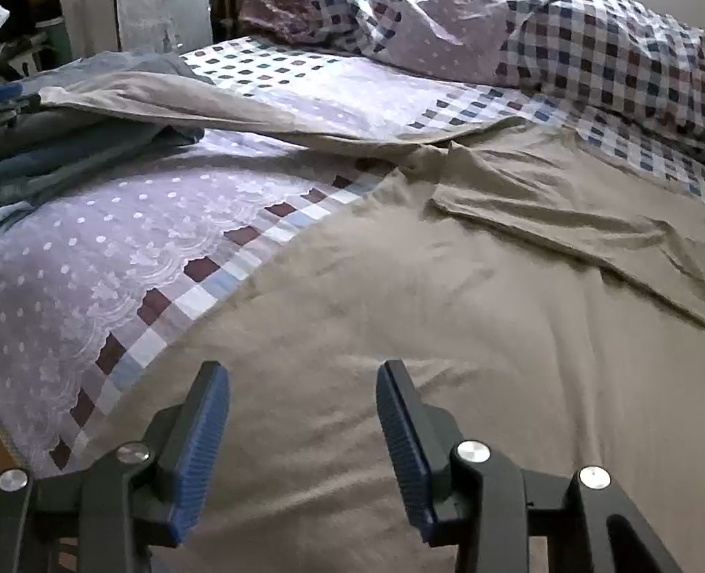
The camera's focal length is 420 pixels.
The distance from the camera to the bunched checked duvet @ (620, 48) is 58.8 cm.
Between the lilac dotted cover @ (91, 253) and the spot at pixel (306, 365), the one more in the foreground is the spot at pixel (306, 365).
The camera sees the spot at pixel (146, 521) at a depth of 5.9 cm.
